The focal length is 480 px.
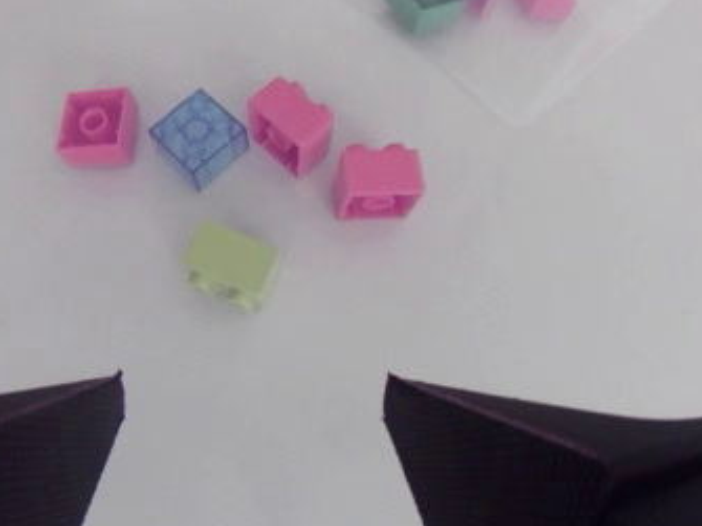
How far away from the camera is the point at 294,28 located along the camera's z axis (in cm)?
23.0

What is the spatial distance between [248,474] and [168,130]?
0.489ft

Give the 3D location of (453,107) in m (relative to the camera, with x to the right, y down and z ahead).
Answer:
(0.054, -0.078, 0.231)

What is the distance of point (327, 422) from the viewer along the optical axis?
0.616ft

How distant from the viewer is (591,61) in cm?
25.7

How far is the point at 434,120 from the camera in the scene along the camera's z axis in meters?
0.228

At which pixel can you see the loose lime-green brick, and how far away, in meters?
[233, 263], 0.166 meters

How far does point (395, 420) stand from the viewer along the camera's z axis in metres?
0.102

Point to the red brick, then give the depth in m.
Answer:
(378, 179), 0.182 m

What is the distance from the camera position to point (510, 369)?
0.204 meters

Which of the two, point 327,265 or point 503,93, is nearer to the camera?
point 327,265

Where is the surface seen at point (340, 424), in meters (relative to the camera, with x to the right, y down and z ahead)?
(-0.003, 0.066, 0.188)

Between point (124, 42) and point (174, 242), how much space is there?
121 mm

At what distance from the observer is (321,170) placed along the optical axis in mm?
213

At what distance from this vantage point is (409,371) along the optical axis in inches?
7.77

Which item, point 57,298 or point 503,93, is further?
point 503,93

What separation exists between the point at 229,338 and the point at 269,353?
18mm

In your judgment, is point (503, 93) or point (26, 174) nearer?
point (26, 174)

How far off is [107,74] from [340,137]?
0.413ft
